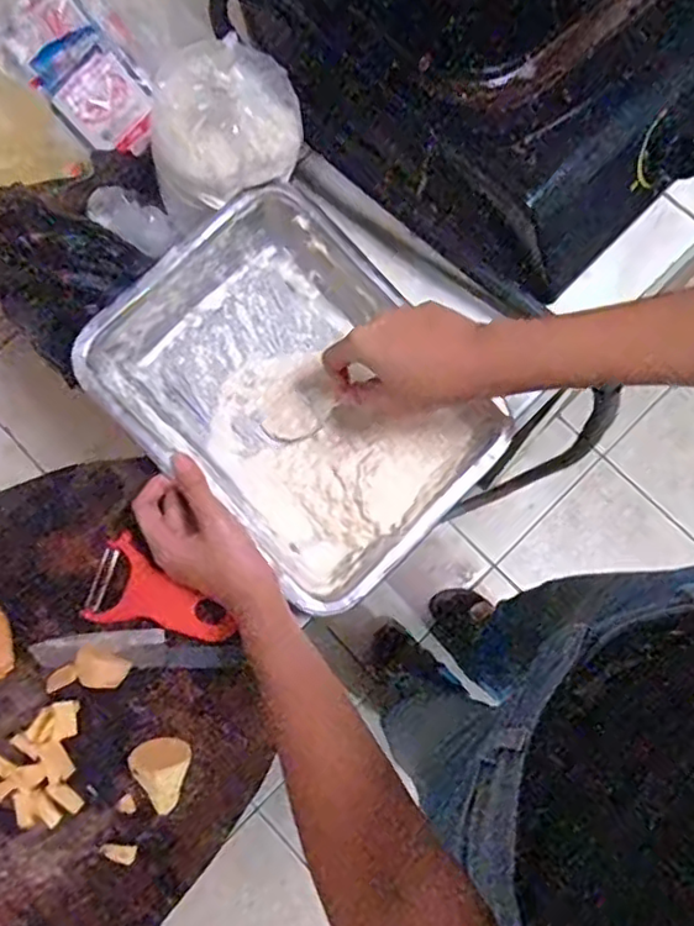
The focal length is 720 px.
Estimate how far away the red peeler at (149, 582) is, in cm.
53.2
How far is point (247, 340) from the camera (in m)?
0.513
